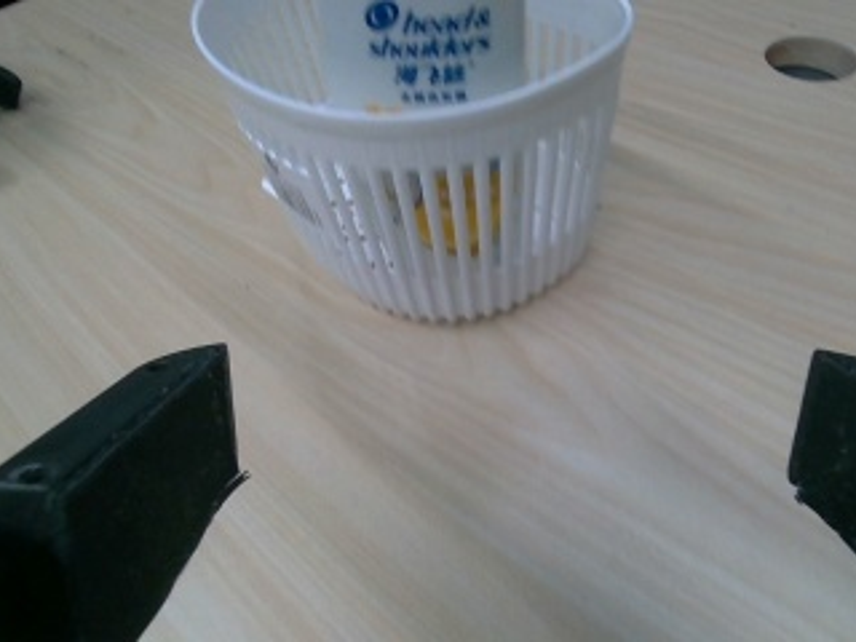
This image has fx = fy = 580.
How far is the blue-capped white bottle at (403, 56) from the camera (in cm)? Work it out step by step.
Actual span ≈ 5.7 cm
Endpoints: (325, 56), (522, 56)
Span in the image = 522 - 325 = 197 px
Depth = focal length · actual span / span in the image = 580 · 5.7 / 197 = 16.8 cm
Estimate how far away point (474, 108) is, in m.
0.154
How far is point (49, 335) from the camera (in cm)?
25.6
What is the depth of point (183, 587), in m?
0.186
